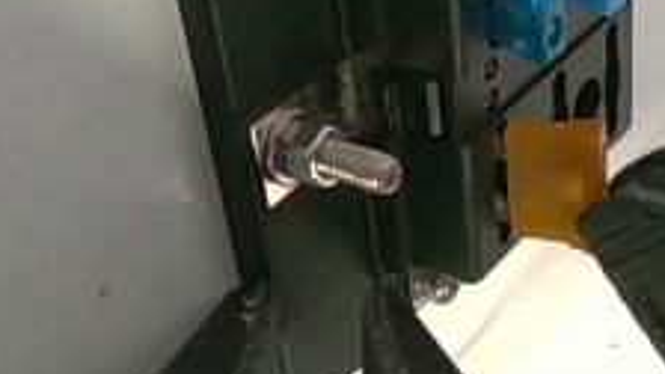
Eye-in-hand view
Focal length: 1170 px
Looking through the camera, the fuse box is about 0.13m away.
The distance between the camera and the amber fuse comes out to 0.14m.
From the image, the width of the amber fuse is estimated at 0.01m.
